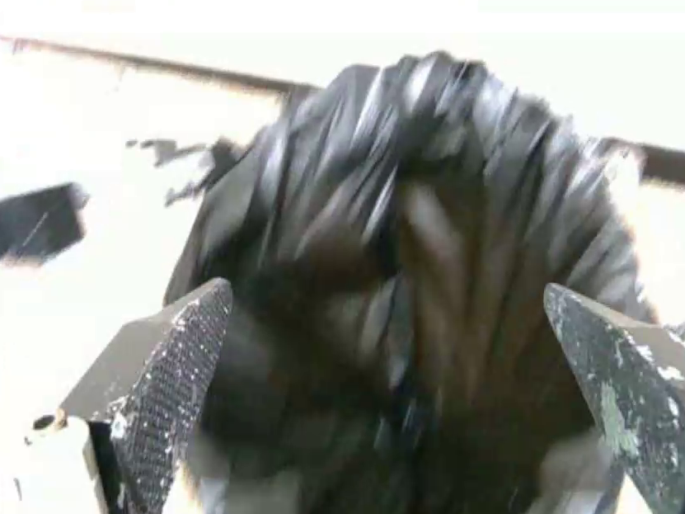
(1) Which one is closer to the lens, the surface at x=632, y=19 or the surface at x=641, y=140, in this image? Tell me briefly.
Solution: the surface at x=632, y=19
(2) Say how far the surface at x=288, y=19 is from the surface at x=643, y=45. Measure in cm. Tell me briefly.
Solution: 45.4cm or so.
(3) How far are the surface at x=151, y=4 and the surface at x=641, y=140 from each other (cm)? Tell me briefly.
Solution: Straight line: 75.9cm.
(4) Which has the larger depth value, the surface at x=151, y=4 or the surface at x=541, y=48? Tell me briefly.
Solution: The surface at x=151, y=4 is deeper.
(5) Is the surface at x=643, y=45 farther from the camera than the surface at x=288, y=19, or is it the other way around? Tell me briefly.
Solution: The surface at x=288, y=19, by depth.
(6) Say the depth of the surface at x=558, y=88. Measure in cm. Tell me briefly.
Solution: About 50.1cm from the camera.
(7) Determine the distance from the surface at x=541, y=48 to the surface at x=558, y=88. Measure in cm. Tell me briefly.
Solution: ~5.2cm
